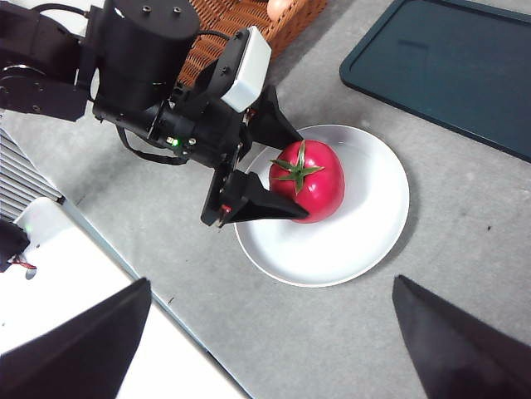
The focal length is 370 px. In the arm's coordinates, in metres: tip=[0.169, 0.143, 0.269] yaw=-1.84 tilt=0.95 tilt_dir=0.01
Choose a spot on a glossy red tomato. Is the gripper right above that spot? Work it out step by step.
Glossy red tomato: at (320, 187)
Where the gripper would land: (372, 370)
Offset right in the picture ≈ -0.019 m
Offset up in the picture ≈ 0.143 m
Picture right, in the arm's axes = (cos(yaw), sin(yaw)) = (cos(-1.84), sin(-1.84)) = (-0.266, -0.964)
Picture up, in the arm's axes = (-sin(yaw), cos(yaw)) = (0.964, -0.266)
Move = offset right * picture right + offset up * picture up = -0.019 * (-0.266, -0.964) + 0.143 * (0.964, -0.266) = (0.143, -0.020) m
Goal = tip + move = (0.169, 0.143) + (0.143, -0.020) = (0.312, 0.123) m
Distance to move = sqrt(0.143^2 + (-0.020)^2) = 0.144 m
Lined up (within 0.02 m)? 0.144 >= 0.02, so no
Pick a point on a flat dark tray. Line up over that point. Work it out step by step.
Flat dark tray: at (448, 67)
Where the gripper would land: (372, 370)
Offset right in the picture ≈ 0.123 m
Offset up in the picture ≈ 0.304 m
Picture right, in the arm's axes = (cos(yaw), sin(yaw)) = (cos(-1.84), sin(-1.84)) = (-0.266, -0.964)
Picture up, in the arm's axes = (-sin(yaw), cos(yaw)) = (0.964, -0.266)
Move = offset right * picture right + offset up * picture up = 0.123 * (-0.266, -0.964) + 0.304 * (0.964, -0.266) = (0.260, -0.199) m
Goal = tip + move = (0.169, 0.143) + (0.260, -0.199) = (0.429, -0.056) m
Distance to move = sqrt(0.260^2 + (-0.199)^2) = 0.327 m
Lined up before the move (within 0.02 m)? 0.327 >= 0.02, so no
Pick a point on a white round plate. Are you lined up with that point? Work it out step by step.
White round plate: at (373, 216)
Where the gripper would land: (372, 370)
Offset right in the picture ≈ 0.020 m
Offset up in the picture ≈ 0.138 m
Picture right, in the arm's axes = (cos(yaw), sin(yaw)) = (cos(-1.84), sin(-1.84)) = (-0.266, -0.964)
Picture up, in the arm's axes = (-sin(yaw), cos(yaw)) = (0.964, -0.266)
Move = offset right * picture right + offset up * picture up = 0.020 * (-0.266, -0.964) + 0.138 * (0.964, -0.266) = (0.128, -0.056) m
Goal = tip + move = (0.169, 0.143) + (0.128, -0.056) = (0.297, 0.087) m
Distance to move = sqrt(0.128^2 + (-0.056)^2) = 0.140 m
Lined up (within 0.02 m)? 0.140 >= 0.02, so no
